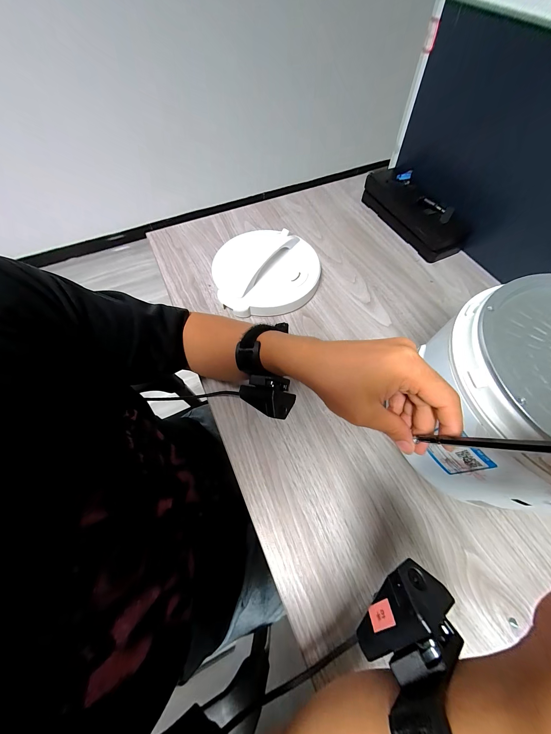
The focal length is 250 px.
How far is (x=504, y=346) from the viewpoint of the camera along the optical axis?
202 mm

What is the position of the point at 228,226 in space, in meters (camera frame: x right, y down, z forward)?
(-0.103, -0.308, 0.546)

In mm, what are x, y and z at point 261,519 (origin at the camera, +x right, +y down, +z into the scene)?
(-17, 189, 309)

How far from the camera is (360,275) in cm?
48.5

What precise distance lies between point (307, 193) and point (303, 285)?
0.307 metres

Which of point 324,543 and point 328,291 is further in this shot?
point 328,291

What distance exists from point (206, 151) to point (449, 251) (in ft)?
1.586

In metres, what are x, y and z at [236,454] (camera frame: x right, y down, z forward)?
(-0.054, 0.121, 0.342)

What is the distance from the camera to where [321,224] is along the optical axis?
22.15 inches

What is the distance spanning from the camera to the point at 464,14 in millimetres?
336

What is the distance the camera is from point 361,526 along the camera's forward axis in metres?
0.306

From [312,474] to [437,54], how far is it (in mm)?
664

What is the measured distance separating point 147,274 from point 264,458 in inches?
19.93

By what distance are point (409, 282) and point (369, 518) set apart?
0.414 meters

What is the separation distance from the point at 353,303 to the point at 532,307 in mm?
259

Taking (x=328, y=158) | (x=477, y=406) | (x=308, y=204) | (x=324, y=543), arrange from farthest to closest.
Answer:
1. (x=328, y=158)
2. (x=308, y=204)
3. (x=324, y=543)
4. (x=477, y=406)

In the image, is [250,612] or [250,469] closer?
[250,469]

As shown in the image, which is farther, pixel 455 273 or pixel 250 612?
pixel 455 273

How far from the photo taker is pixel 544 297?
22.3 centimetres

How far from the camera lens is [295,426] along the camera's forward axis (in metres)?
0.358

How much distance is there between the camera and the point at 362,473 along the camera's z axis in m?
0.332

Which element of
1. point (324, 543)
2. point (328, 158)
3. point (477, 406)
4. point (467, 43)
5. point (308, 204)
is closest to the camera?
point (477, 406)

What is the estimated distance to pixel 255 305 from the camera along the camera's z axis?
41.8 cm
